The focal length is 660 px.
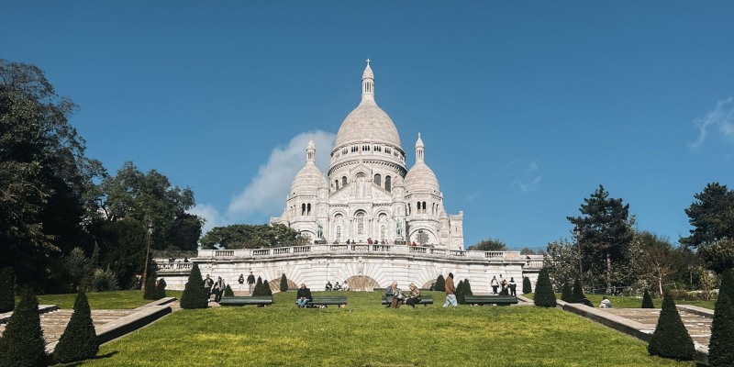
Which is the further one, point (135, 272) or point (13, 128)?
point (135, 272)

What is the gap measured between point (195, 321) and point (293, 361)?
7414 mm

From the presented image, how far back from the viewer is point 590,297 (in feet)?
120

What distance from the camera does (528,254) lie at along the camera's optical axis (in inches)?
2496

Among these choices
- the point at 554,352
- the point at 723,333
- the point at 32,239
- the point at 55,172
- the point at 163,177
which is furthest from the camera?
the point at 163,177

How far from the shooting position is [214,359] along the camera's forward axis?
17672mm

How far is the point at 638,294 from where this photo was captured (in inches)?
1801

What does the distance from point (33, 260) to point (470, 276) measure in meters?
29.7

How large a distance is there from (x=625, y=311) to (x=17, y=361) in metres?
21.7

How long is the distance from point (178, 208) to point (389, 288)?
5031cm

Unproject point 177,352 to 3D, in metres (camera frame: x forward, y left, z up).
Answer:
(18.47, 5.30, -4.73)

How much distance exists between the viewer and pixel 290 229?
75.0 metres

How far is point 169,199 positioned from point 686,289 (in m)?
51.3

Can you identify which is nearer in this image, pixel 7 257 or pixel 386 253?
pixel 7 257

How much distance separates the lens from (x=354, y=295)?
35438mm

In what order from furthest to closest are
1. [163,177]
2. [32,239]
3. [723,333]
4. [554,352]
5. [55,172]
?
[163,177] → [55,172] → [32,239] → [554,352] → [723,333]

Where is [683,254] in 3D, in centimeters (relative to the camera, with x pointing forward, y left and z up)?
(6875, -3289, -740)

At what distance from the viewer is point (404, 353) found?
59.8 ft

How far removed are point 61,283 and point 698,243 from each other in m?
64.5

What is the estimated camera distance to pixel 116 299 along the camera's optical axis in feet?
107

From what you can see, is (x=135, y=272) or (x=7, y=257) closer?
(x=7, y=257)

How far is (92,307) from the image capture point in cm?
2812

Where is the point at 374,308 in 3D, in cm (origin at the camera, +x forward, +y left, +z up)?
(2584, -31, -490)
